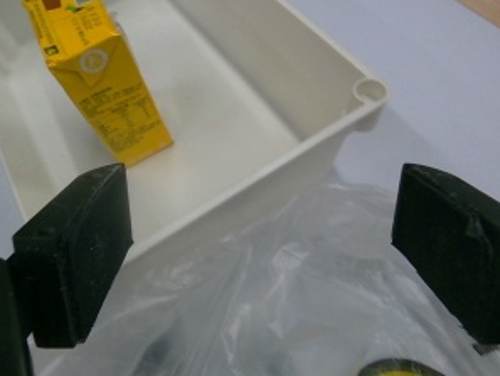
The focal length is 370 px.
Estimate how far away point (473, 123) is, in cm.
26.9
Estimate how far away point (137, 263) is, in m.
0.16
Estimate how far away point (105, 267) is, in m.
0.08
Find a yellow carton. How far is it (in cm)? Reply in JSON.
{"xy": [91, 66], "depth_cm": 19.0}
